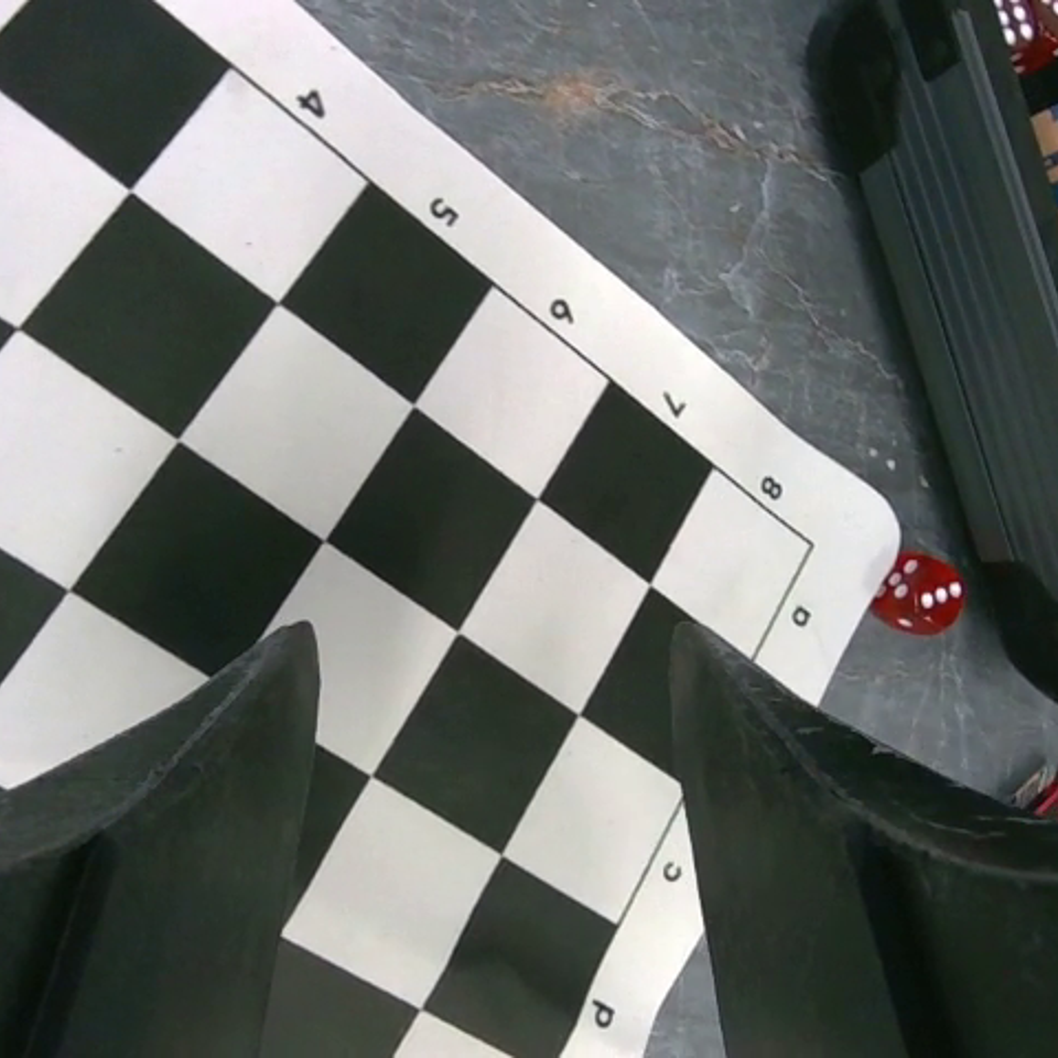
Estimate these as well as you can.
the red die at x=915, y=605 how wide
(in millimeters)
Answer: 21 millimeters
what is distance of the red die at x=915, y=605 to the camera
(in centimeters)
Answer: 25 centimeters
